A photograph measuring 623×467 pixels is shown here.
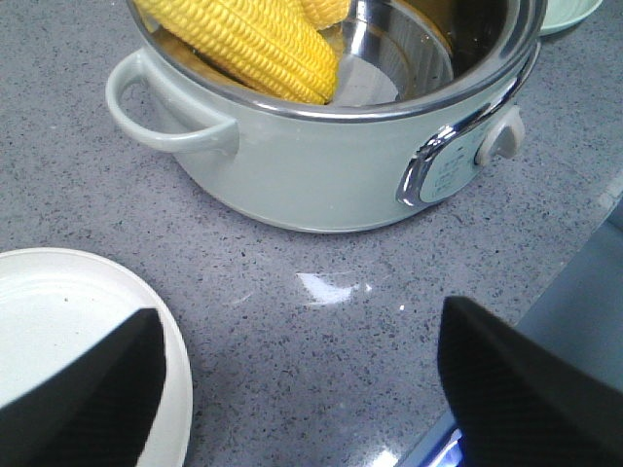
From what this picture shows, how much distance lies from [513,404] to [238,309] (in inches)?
9.68

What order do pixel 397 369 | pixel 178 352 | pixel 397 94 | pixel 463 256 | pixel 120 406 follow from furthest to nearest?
pixel 397 94
pixel 463 256
pixel 397 369
pixel 178 352
pixel 120 406

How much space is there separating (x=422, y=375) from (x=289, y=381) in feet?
0.271

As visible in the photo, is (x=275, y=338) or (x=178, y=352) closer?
(x=178, y=352)

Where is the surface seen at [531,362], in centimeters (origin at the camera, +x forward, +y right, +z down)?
(8.7, 4.1, 2.7)

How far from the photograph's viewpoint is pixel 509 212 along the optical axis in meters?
0.361

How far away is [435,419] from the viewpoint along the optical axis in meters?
0.288

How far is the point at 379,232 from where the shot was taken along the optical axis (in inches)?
13.68

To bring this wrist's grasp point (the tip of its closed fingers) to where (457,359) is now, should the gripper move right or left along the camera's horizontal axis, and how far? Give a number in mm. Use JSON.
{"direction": "right", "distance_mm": 34}

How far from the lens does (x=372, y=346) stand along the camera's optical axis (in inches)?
12.10

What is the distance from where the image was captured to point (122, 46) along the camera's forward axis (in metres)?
0.430

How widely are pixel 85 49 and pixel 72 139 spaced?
0.333 feet

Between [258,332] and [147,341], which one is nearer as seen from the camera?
[147,341]

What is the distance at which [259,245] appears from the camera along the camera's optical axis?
33.9cm

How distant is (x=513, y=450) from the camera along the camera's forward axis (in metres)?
0.085

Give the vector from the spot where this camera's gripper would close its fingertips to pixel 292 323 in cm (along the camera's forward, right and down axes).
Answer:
(19.2, -0.7, 4.2)

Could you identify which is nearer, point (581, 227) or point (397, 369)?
point (397, 369)

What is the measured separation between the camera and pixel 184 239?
1.110ft

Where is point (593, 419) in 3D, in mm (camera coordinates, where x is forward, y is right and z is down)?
(68, 41, 29)

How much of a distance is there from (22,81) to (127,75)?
0.709 feet

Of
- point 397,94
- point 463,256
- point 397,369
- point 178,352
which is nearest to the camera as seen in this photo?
point 178,352

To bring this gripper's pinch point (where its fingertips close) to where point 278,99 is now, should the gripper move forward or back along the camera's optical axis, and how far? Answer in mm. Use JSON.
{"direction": "forward", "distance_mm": 110}

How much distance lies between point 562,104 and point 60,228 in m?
0.411

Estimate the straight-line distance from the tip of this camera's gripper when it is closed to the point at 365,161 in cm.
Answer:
14.4

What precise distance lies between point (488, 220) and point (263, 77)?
0.196 metres

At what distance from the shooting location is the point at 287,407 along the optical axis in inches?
11.32

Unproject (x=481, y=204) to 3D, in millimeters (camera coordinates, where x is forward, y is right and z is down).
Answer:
(362, 133, -6)
